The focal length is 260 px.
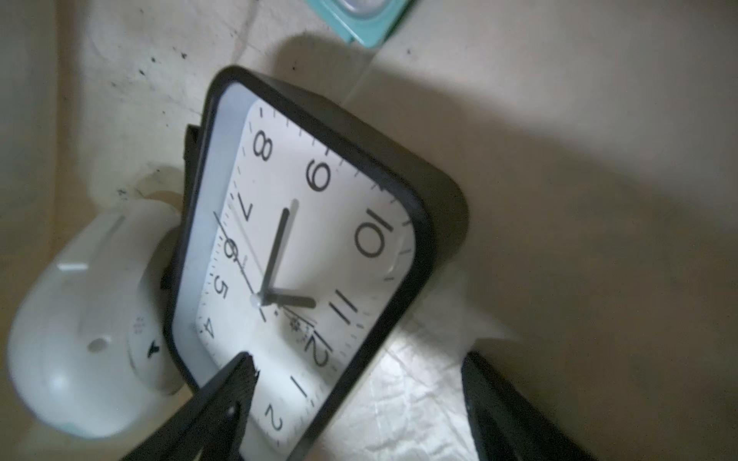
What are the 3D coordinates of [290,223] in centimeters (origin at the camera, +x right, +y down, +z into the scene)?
(-2.4, -0.1, 8.9)

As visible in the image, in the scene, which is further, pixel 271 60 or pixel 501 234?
pixel 271 60

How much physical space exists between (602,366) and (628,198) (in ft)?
0.15

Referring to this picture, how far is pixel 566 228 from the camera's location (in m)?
0.07

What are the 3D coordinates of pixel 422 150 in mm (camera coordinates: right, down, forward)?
(22, -25, 91)

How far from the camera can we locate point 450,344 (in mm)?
97

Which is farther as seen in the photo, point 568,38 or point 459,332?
point 459,332

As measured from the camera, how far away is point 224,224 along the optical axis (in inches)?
4.23

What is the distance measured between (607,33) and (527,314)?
75 millimetres

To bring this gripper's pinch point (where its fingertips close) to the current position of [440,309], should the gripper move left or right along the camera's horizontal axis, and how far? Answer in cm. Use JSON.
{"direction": "right", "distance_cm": 3.0}

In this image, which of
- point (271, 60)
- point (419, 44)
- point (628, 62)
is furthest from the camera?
point (271, 60)

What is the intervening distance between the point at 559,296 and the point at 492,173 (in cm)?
4.0

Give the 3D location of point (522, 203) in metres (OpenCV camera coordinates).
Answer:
(0.050, -0.007, 0.080)

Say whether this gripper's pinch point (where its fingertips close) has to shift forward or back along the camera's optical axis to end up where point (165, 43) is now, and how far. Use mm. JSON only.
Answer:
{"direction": "forward", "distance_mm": 29}

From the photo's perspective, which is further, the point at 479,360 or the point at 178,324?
the point at 178,324

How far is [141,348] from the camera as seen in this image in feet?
0.38

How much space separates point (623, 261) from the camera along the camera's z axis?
70mm

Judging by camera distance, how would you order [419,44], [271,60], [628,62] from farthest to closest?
[271,60]
[419,44]
[628,62]

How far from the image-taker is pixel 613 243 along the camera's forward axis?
7.0 cm

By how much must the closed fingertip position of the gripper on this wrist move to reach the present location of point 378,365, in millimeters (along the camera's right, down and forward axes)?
(7, 8, 20)

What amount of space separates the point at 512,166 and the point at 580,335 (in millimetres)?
51

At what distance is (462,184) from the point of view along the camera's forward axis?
88 mm

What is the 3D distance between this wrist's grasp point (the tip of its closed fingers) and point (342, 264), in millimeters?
43

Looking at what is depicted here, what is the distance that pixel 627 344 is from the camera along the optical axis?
0.07m

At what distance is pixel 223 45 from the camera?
113mm

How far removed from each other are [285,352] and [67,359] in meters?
0.08
